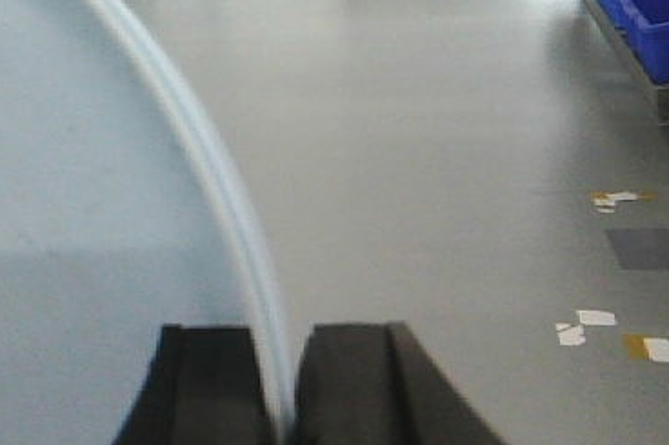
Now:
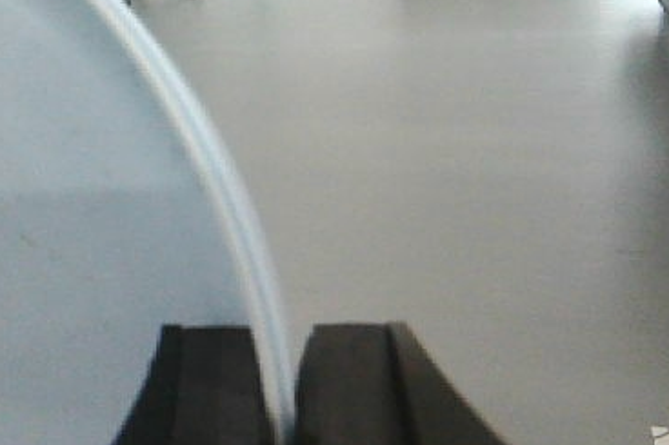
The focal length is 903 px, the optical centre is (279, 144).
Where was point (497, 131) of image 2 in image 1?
[430, 101]
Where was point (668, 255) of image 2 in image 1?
[575, 195]
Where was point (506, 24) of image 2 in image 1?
[438, 11]
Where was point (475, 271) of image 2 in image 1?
[411, 214]
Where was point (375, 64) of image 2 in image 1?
[320, 48]
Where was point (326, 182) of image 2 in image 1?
[278, 148]
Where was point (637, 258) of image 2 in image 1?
[549, 198]
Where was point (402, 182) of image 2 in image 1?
[346, 146]
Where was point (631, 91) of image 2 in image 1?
[548, 65]
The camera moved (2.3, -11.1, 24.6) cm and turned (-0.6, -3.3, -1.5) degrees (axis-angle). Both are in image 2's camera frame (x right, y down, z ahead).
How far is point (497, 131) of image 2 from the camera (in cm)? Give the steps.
In image 1: (430, 101)
Lens distortion: small
Without the rotation = (430, 101) rotated by (0.6, 3.3, 1.5) degrees = (485, 96)
Parallax in y = 96 - 131 = -35 px
Pixels from centre = 96 - 144 = -48 px
Depth = (focal length × move down - pixels from centre × move ahead) / parallax = (903 × (-11.1) - (-48) × 24.6) / (-35) = (-10023.3 - (-1180.8)) / (-35) = -8842.5 / (-35) = 252.6 cm
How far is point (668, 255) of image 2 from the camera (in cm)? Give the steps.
In image 1: (575, 195)
Lens distortion: small
Without the rotation = (575, 195) rotated by (0.6, 3.3, 1.5) degrees = (632, 195)
Parallax in y = 195 - 255 = -60 px
Pixels from centre = 195 - 144 = 51 px
Depth = (focal length × move down - pixels from centre × move ahead) / parallax = (903 × (-11.1) - 51 × 24.6) / (-60) = (-10023.3 - 1254.6) / (-60) = -11277.9 / (-60) = 188.0 cm
